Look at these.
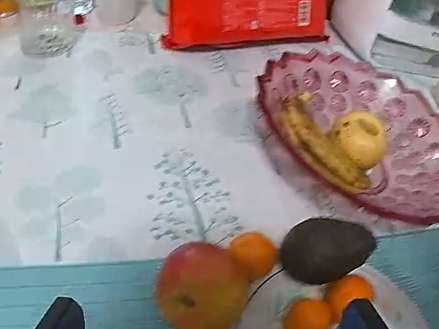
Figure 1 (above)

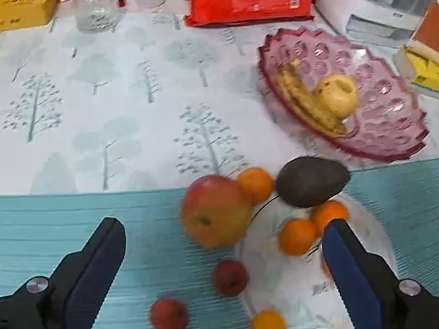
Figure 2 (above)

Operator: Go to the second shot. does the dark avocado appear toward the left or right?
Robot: right
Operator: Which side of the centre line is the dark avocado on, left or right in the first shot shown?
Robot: right
